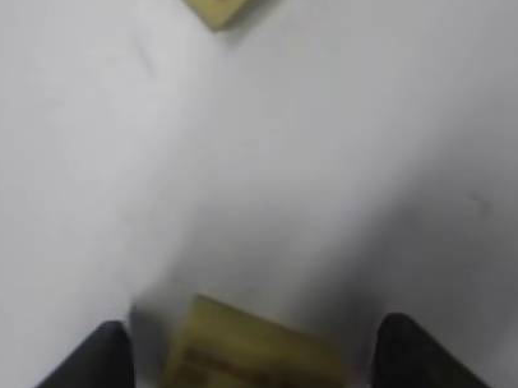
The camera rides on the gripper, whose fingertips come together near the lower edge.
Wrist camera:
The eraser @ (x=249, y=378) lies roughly 1.3 cm from the fingertips.
